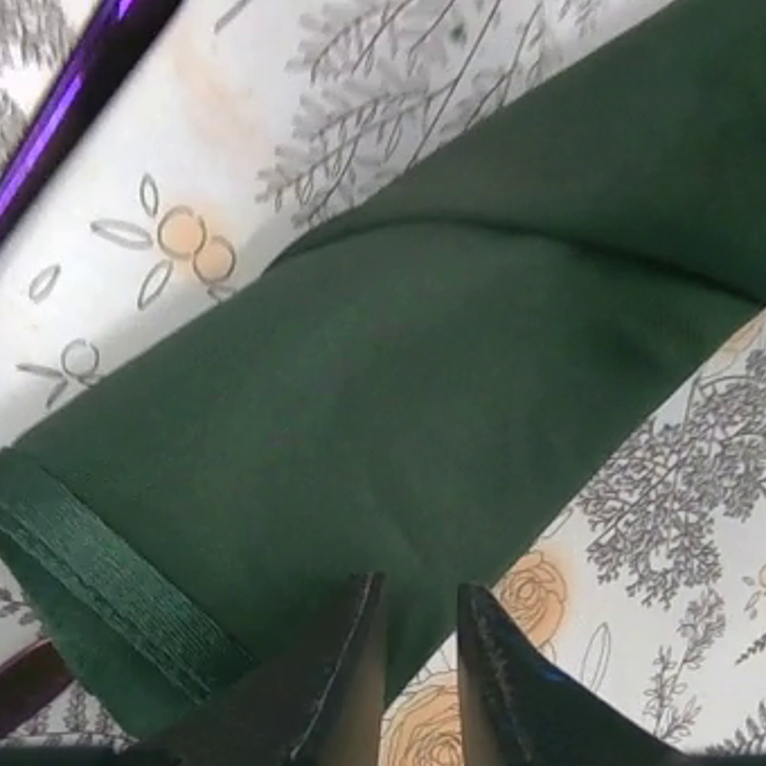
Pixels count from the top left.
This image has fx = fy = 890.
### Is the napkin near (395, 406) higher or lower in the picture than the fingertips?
Higher.

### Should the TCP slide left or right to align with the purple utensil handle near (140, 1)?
Left.

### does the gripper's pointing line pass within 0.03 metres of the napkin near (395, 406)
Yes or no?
Yes.

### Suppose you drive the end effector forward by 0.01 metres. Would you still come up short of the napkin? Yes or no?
Yes.

